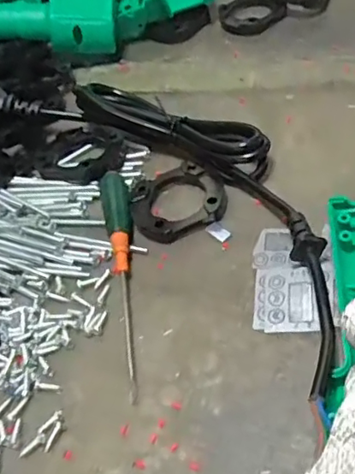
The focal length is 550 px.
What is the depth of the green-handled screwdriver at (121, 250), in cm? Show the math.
Opposite edges: (109, 171), (134, 404)
Actual span parallel to the image plane ≈ 13.2 cm
Span in pixels = √((134 − 109)² + (404 − 171)²) = 234 px
Distance = focal length × actual span ÷ span in pixels = 550 × 13.2 ÷ 234 = 31.0 cm
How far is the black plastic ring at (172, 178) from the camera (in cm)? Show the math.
Opposite edges: (133, 222), (223, 184)
Actual span parallel to the image plane ≈ 6.1 cm
Span in pixels = √((223 − 133)² + (222 − 184)²) = 98 px
Distance = focal length × actual span ÷ span in pixels = 550 × 6.1 ÷ 98 = 34.2 cm
